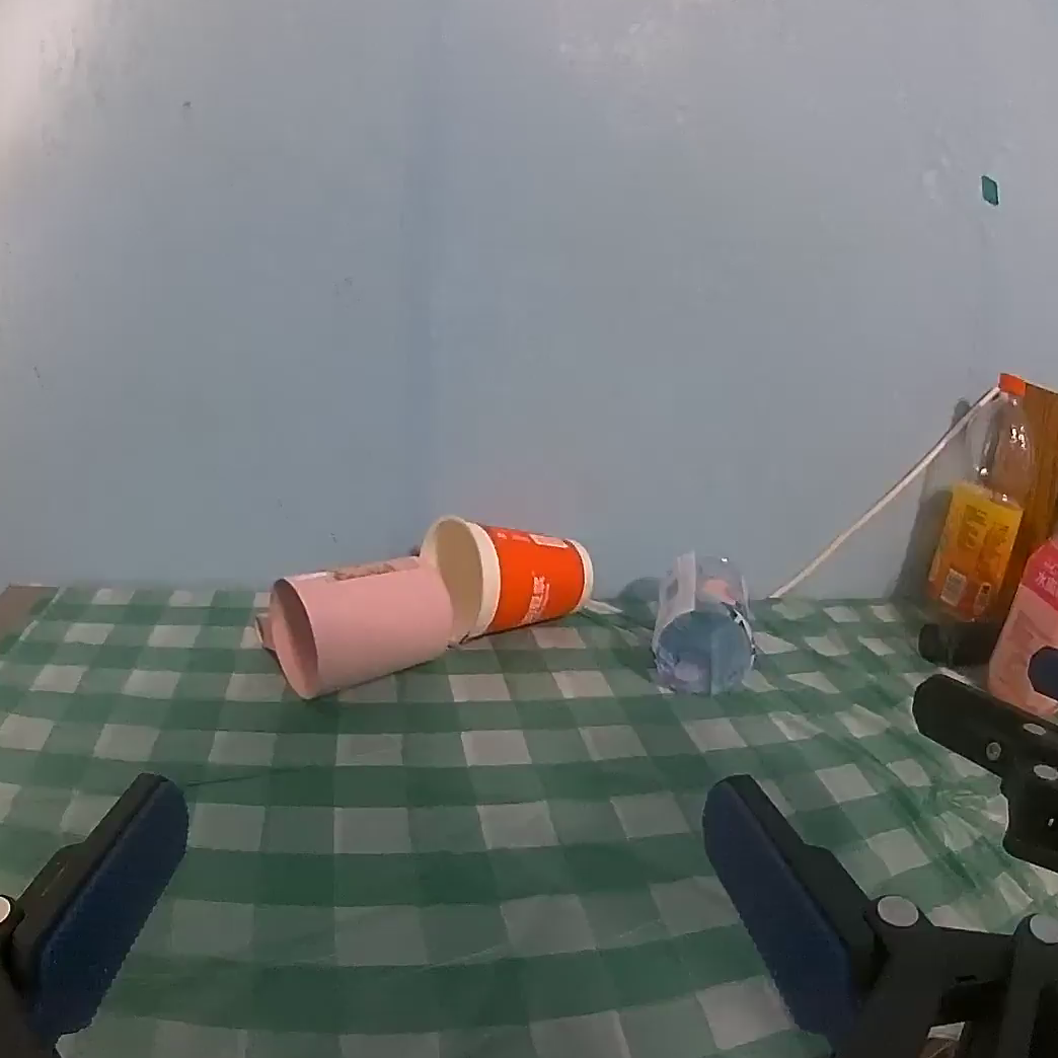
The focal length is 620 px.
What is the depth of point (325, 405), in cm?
43.5
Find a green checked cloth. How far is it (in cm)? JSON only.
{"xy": [443, 949], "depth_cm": 22.4}
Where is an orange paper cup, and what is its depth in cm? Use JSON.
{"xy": [505, 578], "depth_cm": 40.8}
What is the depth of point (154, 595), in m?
0.472
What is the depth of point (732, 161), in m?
0.360
